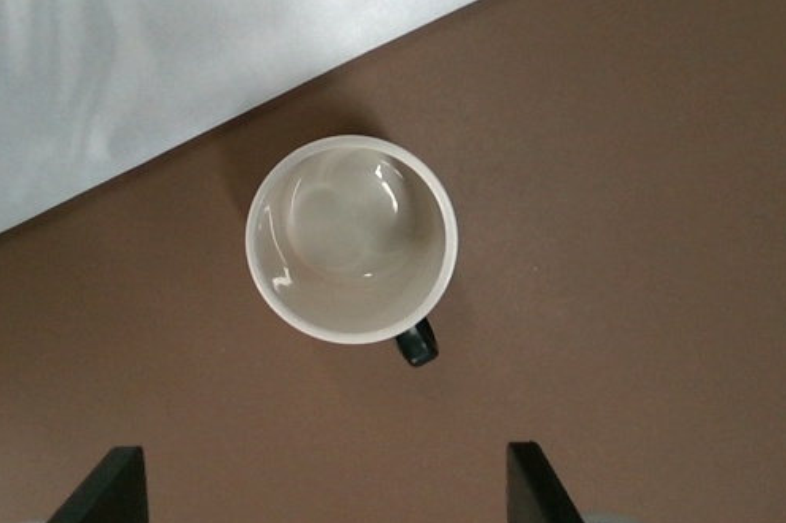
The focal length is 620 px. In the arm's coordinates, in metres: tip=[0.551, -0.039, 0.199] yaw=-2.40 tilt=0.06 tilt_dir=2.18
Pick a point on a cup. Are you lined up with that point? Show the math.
Cup: at (352, 238)
Spot straight below the gripper: (349, 269)
Offset right in the image ≈ 0.003 m
Offset up in the image ≈ 0.018 m
Image right, in the arm's axes = (cos(yaw), sin(yaw)) = (cos(-2.40), sin(-2.40)) = (-0.737, -0.675)
Image up, in the arm's axes = (-sin(yaw), cos(yaw)) = (0.675, -0.737)
Move = offset right × image right + offset up × image up = 0.003 × (-0.737, -0.675) + 0.018 × (0.675, -0.737) = (0.010, -0.015) m
Goal = tip + move = (0.551, -0.039) + (0.010, -0.015) = (0.561, -0.054) m
Length of the move = √(0.010² + (-0.015)²) = 0.018 m
Lined up (within 0.02 m)? 0.018 < 0.02, so yes
